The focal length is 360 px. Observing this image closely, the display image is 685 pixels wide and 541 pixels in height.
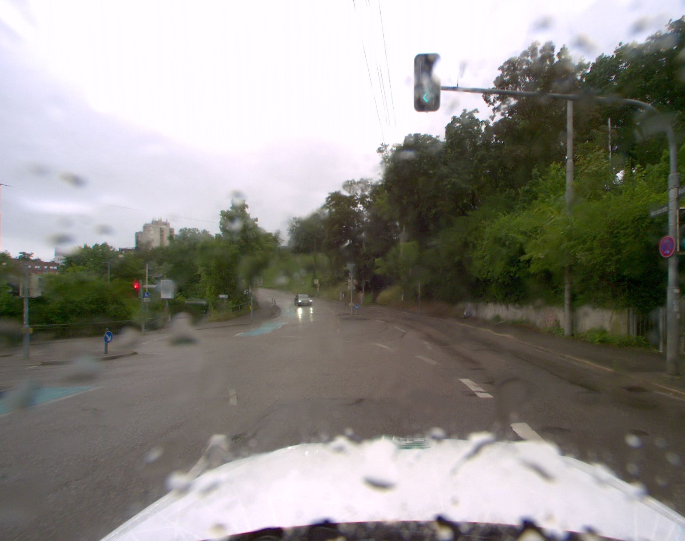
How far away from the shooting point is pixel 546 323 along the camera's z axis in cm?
1512

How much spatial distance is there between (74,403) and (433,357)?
7.67 m

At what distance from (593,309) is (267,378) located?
36.7 feet

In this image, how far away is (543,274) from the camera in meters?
15.1

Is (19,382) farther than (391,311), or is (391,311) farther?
(391,311)

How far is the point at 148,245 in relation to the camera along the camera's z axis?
85.4m

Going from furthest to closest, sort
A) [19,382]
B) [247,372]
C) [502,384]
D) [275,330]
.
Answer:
[275,330] → [19,382] → [247,372] → [502,384]

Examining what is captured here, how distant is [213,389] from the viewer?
718 centimetres

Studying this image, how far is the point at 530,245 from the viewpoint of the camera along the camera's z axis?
1444 cm

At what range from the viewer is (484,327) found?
17321 millimetres

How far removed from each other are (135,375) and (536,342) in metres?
11.8

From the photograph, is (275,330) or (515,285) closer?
(515,285)

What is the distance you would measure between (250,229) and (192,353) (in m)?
27.2

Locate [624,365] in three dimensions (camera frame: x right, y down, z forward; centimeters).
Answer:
(641, 209, 717)

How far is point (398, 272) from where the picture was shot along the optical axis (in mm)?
39736

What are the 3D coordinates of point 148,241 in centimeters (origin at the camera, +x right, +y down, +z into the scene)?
(-4069, -583, 8532)

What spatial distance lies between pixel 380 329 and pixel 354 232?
117ft

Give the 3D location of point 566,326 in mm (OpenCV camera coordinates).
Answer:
(8770, 2121, 12784)

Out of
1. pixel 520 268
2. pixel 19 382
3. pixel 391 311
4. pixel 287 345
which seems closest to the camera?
pixel 19 382

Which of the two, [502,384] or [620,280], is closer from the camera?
[502,384]

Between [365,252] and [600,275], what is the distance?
40.5m

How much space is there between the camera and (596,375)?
22.1 feet

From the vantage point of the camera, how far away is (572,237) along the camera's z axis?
11.9 metres
